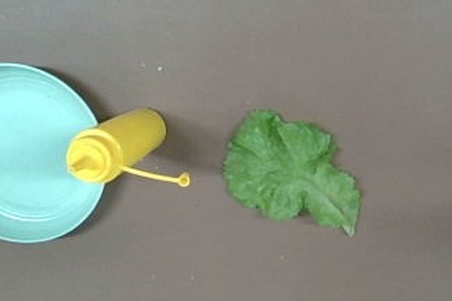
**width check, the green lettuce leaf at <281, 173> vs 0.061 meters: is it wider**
Yes

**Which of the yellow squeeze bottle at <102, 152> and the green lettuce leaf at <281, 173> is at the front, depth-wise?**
The yellow squeeze bottle

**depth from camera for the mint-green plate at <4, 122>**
58.2 centimeters

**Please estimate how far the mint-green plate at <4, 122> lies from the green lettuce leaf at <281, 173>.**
30.8 centimeters

